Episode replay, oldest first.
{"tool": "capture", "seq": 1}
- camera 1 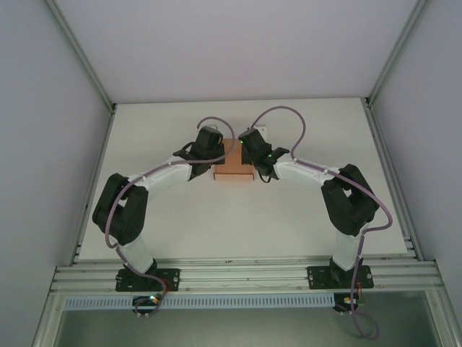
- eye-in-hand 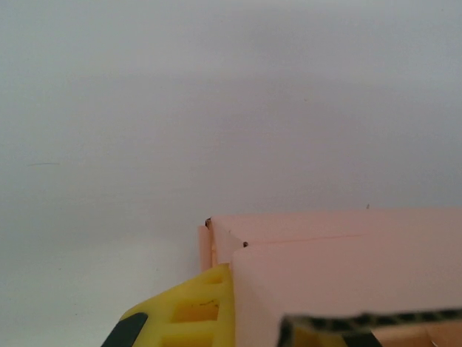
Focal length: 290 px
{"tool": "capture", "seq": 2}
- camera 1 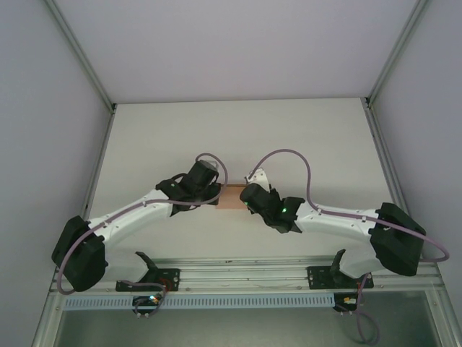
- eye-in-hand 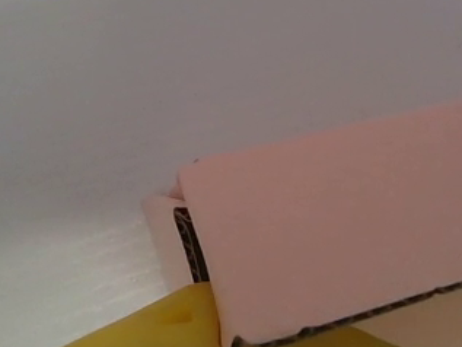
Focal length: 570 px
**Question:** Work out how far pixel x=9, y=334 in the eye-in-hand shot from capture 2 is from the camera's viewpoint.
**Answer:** approximately 7.2 in

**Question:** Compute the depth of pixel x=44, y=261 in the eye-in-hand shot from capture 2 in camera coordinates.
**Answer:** approximately 7.2 in

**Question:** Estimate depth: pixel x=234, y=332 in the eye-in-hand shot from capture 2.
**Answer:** approximately 2.9 in

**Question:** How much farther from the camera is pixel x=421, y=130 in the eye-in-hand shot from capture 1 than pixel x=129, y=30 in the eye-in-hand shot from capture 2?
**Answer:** 2.8 in

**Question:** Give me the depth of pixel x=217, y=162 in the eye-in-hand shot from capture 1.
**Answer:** approximately 8.5 in

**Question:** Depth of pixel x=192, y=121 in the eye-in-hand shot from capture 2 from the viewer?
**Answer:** approximately 7.7 in

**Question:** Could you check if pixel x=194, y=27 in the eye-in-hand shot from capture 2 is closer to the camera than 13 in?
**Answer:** yep

